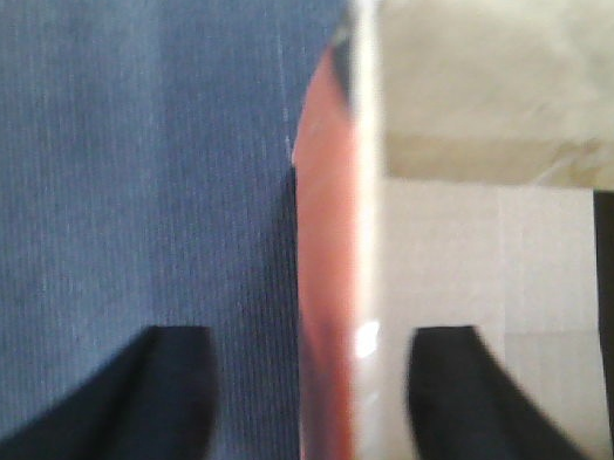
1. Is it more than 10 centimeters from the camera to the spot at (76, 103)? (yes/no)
Yes.
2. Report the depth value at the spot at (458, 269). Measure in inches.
9.8 inches.
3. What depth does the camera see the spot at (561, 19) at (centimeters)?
12.7 centimeters.
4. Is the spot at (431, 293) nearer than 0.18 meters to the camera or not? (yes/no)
No.
